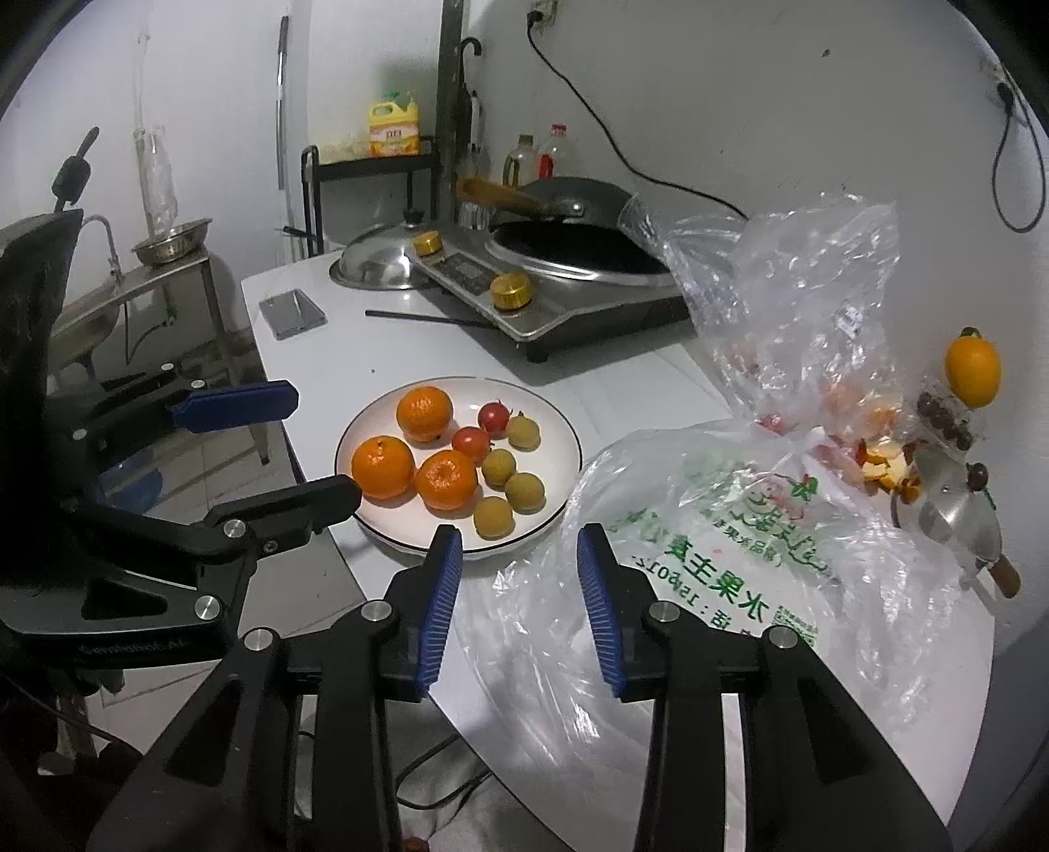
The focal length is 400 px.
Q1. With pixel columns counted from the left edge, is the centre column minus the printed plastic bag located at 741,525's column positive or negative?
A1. negative

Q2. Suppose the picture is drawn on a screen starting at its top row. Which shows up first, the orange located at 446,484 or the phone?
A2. the phone

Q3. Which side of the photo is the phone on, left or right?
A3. left

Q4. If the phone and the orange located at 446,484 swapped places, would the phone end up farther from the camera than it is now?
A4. no

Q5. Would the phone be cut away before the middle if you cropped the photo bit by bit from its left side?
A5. yes

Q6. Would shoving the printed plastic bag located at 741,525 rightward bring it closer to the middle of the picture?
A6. no

